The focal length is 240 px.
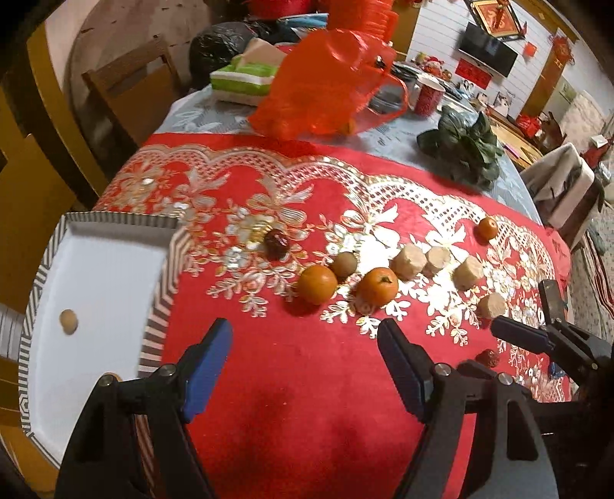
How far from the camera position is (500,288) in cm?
23.4

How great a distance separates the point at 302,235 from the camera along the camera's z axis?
0.800 ft

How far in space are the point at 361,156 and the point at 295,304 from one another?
0.777 feet

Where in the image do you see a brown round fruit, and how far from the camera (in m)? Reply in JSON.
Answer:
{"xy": [344, 265], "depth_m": 0.212}

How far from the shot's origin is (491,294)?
0.683ft

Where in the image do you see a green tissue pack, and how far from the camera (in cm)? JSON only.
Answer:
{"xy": [246, 79], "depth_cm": 32.4}

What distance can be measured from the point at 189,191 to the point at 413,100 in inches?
19.27

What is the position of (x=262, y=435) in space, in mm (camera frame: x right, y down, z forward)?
(-36, 148, 154)

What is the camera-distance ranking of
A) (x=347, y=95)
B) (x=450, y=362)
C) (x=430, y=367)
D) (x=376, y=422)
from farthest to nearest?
(x=347, y=95) → (x=450, y=362) → (x=376, y=422) → (x=430, y=367)

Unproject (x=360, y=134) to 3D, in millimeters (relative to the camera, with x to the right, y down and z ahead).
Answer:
(95, -214, 359)

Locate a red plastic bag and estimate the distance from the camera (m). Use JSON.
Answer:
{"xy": [326, 85], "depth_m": 0.233}

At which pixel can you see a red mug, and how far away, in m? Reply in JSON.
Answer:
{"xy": [429, 98], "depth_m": 0.376}

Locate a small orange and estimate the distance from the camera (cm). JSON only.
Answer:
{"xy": [487, 228], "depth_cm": 25.2}

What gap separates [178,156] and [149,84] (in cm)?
60.8

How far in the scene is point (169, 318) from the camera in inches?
7.56

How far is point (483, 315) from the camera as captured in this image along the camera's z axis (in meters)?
0.213

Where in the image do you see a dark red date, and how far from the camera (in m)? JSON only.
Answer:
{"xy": [276, 243], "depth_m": 0.221}

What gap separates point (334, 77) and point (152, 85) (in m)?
0.755

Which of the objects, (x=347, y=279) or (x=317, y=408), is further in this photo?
(x=347, y=279)

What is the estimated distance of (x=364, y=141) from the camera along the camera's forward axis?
0.349 meters

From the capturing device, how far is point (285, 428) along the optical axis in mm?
158

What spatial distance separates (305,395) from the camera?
0.569ft

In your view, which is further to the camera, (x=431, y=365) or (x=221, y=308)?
(x=221, y=308)
